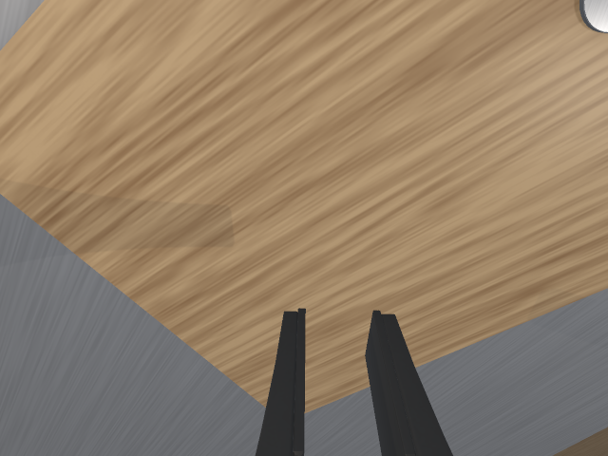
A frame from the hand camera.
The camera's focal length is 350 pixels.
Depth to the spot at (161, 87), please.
0.112 metres
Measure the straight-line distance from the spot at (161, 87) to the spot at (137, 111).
0.012 metres
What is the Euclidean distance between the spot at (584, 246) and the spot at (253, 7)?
0.154 metres
